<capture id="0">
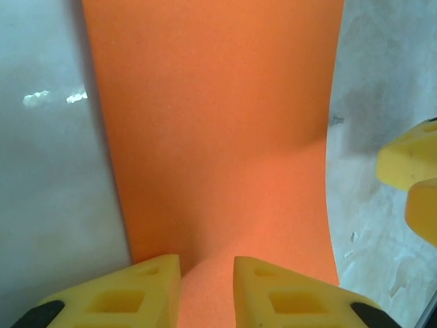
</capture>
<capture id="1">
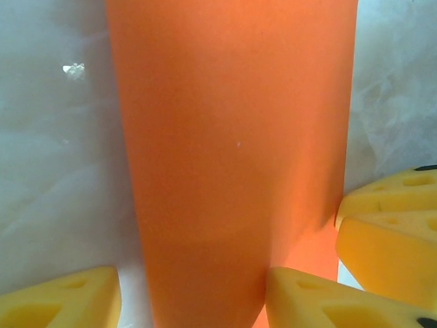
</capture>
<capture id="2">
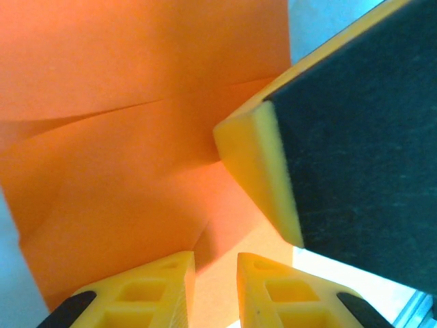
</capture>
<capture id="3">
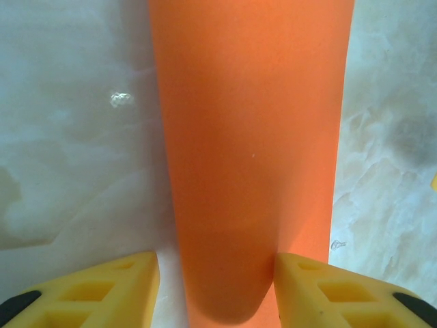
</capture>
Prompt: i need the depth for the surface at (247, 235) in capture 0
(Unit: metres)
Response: approx. 0.117 metres

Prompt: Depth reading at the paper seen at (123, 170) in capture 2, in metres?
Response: approx. 0.077 metres

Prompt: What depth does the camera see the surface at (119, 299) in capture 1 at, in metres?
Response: approx. 0.092 metres

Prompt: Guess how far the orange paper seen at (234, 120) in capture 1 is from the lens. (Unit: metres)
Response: approx. 0.092 metres

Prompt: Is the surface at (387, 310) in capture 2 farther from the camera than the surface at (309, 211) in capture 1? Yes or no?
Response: yes

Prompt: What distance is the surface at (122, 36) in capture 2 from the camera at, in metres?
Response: approx. 0.069 metres

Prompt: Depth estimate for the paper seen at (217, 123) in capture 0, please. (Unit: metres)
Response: approx. 0.099 metres

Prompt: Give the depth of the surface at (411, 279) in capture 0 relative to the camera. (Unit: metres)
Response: approx. 0.259 metres

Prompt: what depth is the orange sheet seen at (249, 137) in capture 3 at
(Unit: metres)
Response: approx. 0.093 metres

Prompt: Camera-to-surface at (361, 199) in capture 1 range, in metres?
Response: approx. 0.125 metres

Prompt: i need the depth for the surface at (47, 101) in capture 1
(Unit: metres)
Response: approx. 0.070 metres

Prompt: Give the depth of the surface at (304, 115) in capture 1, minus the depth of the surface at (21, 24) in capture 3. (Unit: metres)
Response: 0.050 metres

